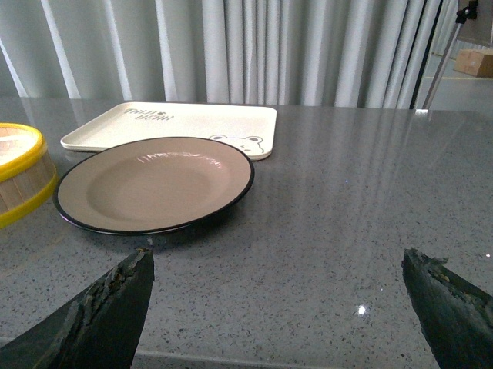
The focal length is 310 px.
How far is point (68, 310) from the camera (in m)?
0.069
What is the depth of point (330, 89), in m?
0.790
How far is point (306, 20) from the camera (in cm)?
70.3
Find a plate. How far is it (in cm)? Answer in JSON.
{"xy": [155, 184], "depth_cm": 39.4}
